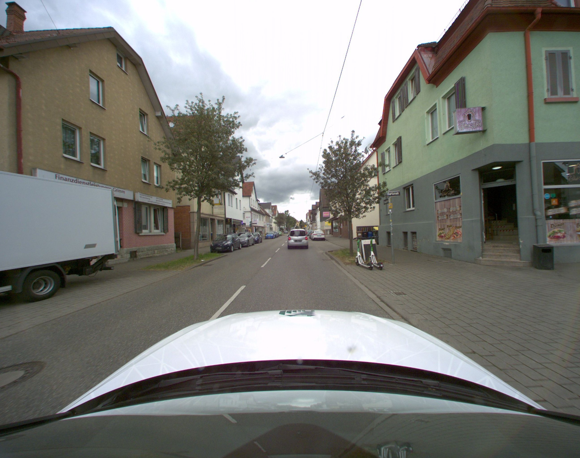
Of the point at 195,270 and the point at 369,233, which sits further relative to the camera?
the point at 369,233

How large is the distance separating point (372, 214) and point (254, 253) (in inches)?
690

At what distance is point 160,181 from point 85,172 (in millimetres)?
5465

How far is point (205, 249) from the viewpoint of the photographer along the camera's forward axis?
19.9 m

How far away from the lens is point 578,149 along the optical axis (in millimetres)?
7080

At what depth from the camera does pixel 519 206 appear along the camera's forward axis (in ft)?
23.4

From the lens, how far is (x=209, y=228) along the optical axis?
22.9 metres

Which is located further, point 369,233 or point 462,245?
point 369,233

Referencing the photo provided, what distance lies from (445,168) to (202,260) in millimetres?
12435

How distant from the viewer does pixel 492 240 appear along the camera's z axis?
9.54 m

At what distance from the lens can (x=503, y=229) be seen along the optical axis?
1074 centimetres

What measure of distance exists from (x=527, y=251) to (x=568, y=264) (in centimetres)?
107

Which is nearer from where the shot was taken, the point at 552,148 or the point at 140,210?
the point at 552,148

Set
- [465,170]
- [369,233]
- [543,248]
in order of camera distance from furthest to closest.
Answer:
[369,233], [465,170], [543,248]

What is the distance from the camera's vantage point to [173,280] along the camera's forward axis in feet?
24.4

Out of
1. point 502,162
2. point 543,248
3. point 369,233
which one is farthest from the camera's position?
point 369,233

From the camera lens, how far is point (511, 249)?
7.47 meters

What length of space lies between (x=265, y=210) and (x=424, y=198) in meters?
62.8

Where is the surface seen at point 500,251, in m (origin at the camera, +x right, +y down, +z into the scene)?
(7.31, 0.84, 7.69)

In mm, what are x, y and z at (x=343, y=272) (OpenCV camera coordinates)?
(1761, 1569, 7733)

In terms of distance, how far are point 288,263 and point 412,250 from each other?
23.8ft

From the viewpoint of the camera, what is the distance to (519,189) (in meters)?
7.13

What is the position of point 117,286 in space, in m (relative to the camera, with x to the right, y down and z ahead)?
(-5.36, 1.77, 6.59)
